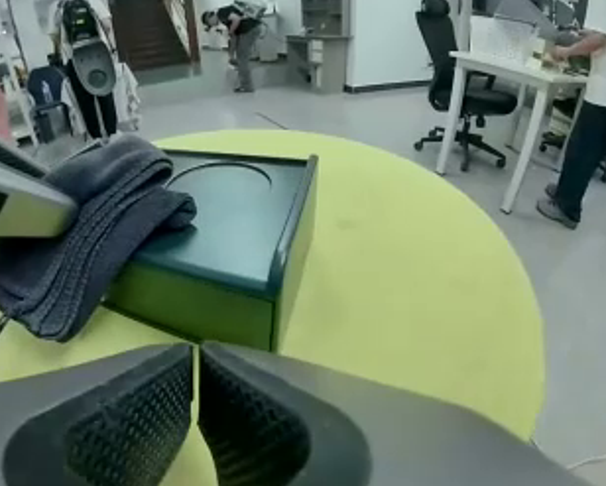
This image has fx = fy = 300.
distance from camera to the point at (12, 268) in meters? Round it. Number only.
0.12
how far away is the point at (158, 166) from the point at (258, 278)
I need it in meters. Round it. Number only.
0.10
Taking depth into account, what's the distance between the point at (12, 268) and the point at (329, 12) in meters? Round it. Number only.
4.31
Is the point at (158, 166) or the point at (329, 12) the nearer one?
point at (158, 166)
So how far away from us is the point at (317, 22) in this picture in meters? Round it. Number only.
3.48
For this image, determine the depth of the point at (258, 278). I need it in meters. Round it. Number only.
0.15
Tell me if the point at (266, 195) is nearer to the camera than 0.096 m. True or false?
False
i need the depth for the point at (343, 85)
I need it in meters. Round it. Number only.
3.68
